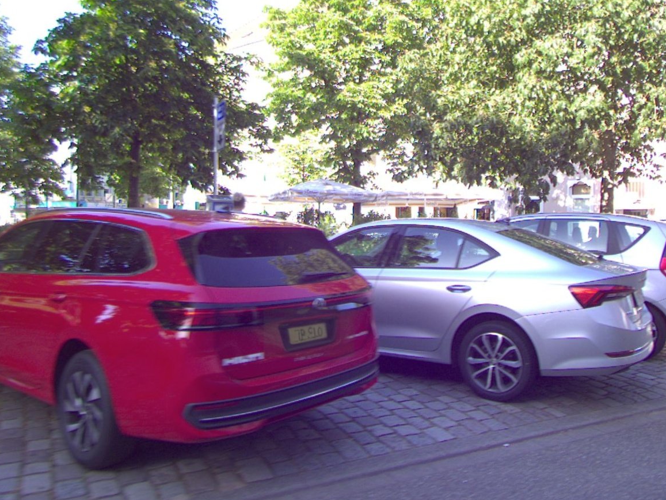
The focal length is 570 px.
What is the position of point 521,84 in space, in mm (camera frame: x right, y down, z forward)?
(3129, -2624, 9153)

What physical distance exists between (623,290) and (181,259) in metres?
3.49

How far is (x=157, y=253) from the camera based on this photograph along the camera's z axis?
3182 millimetres

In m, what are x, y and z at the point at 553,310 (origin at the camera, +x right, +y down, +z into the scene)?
(1.71, 0.45, 4.38)

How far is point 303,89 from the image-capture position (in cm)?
2151

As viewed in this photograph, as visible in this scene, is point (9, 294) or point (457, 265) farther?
point (457, 265)

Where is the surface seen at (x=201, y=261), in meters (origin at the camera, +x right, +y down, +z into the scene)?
(-0.69, 0.05, 3.01)

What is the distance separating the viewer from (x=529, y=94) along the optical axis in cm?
1069

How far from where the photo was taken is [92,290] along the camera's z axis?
328 cm

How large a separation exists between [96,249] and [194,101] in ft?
36.1

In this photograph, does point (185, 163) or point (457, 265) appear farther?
point (185, 163)

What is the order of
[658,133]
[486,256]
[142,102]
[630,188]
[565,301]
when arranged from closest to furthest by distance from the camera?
[565,301] < [486,256] < [658,133] < [142,102] < [630,188]

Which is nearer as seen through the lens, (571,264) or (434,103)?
(571,264)

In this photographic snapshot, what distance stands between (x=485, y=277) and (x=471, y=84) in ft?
20.4

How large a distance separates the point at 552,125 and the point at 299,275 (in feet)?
25.3

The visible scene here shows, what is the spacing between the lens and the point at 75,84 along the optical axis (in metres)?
12.2

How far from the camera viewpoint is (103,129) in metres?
12.2

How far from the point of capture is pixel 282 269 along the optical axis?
130 inches

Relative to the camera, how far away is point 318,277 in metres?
3.46

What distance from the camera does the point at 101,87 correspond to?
12142 millimetres

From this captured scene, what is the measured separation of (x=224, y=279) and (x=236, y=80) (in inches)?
478

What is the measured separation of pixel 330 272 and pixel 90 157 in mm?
10409

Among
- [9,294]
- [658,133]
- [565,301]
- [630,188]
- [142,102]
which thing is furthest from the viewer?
[630,188]
